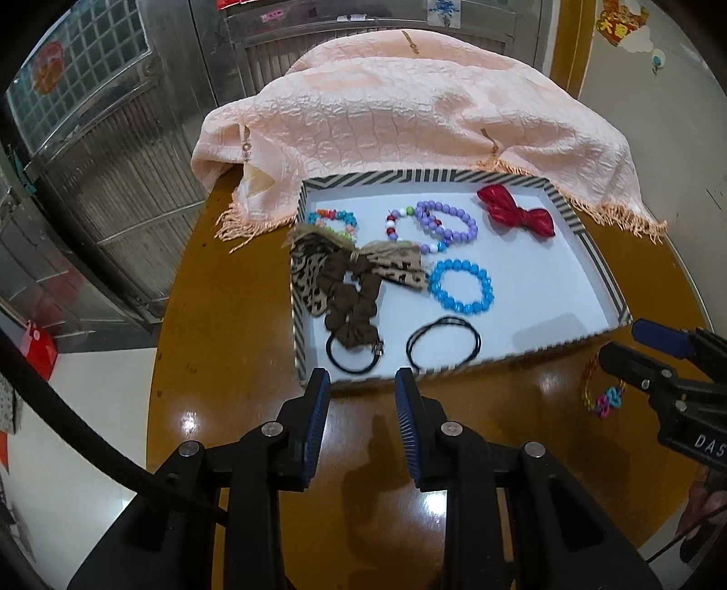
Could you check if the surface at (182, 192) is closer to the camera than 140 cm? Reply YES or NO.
YES
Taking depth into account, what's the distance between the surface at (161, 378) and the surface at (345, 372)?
about 193 mm
